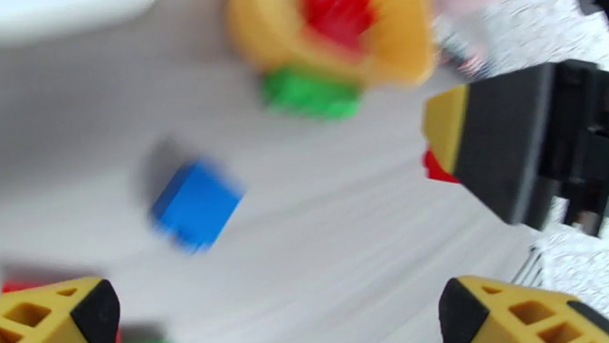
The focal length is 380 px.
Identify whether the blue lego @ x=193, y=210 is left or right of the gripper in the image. With respect to the fingers, the blue lego @ x=193, y=210 is located on the left.
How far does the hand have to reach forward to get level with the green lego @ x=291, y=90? In the gripper's forward direction, the gap from the tips to the green lego @ x=291, y=90 measures 6.5 inches.
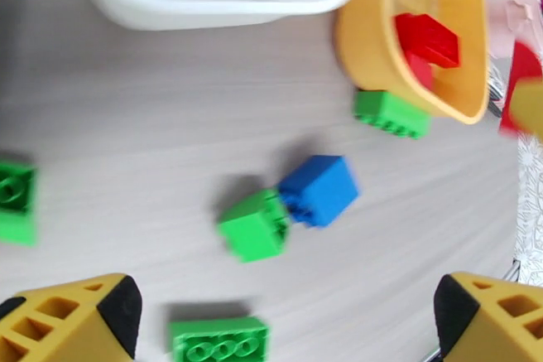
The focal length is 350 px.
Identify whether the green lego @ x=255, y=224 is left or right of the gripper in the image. With respect to the fingers, the green lego @ x=255, y=224 is located on the left.
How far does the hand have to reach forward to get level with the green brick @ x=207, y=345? In the gripper's forward direction, the gap from the tips to the green brick @ x=207, y=345 measures 1.7 inches.
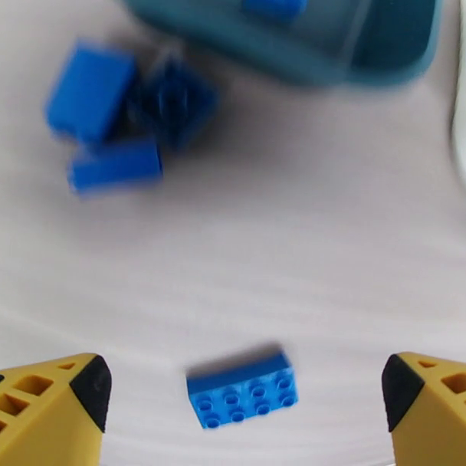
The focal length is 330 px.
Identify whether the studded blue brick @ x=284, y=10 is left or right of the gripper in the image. With respect to the fingers, the studded blue brick @ x=284, y=10 is located on the right.
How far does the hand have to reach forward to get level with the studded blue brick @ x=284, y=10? In the gripper's forward direction, the gap from the tips to the studded blue brick @ x=284, y=10 measures 4.7 inches.
